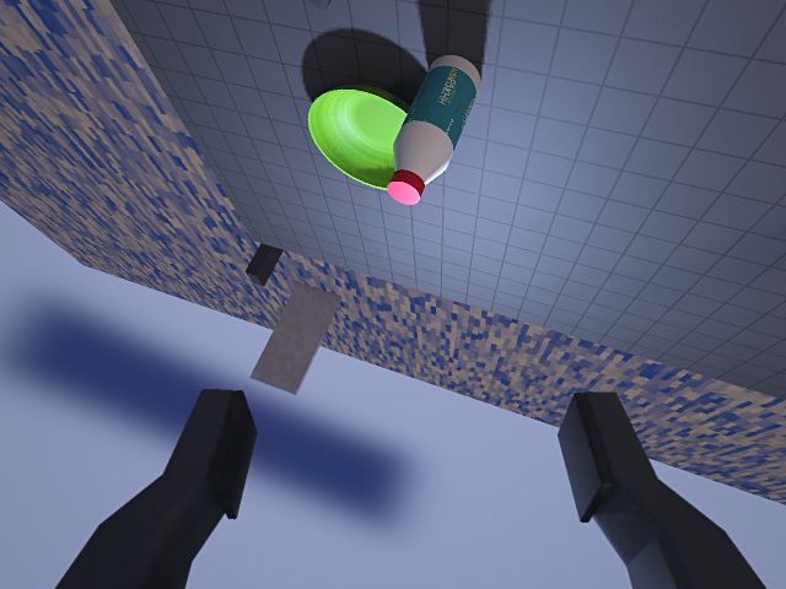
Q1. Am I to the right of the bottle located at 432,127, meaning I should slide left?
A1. No.

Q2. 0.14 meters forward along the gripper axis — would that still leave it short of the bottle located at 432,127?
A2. Yes.

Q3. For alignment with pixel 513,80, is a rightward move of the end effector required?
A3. Yes.

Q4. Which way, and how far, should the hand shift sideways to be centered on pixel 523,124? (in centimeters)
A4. Right 12.3 centimeters.

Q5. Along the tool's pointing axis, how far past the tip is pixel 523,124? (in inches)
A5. 16.2 inches.

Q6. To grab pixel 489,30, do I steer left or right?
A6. Right.

